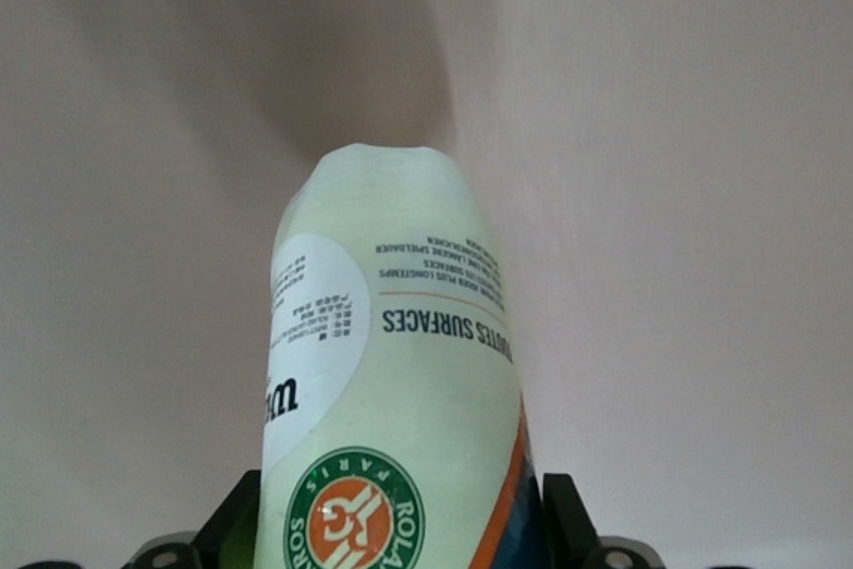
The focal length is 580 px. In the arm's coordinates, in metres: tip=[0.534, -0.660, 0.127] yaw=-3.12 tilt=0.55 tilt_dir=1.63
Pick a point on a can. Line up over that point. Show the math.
Can: at (388, 321)
Spot straight below the gripper: (413, 255)
Offset right in the image ≈ 0.000 m
Offset up in the image ≈ 0.067 m (measured parallel to the ground, though from here the point appears below the landing spot)
Image right, in the arm's axes = (cos(yaw), sin(yaw)) = (cos(-3.12), sin(-3.12)) = (-1.000, -0.022)
Image up, in the arm's axes = (-sin(yaw), cos(yaw)) = (0.022, -1.000)
Move = offset right * image right + offset up * image up = 0.000 * (-1.000, -0.022) + 0.067 * (0.022, -1.000) = (0.001, -0.067) m
Goal = tip + move = (0.534, -0.660) + (0.001, -0.067) = (0.535, -0.727) m
Length of the move = sqrt(0.001^2 + (-0.067)^2) = 0.067 m
Lined up before the move (within 0.02 m)? 0.067 >= 0.02, so no
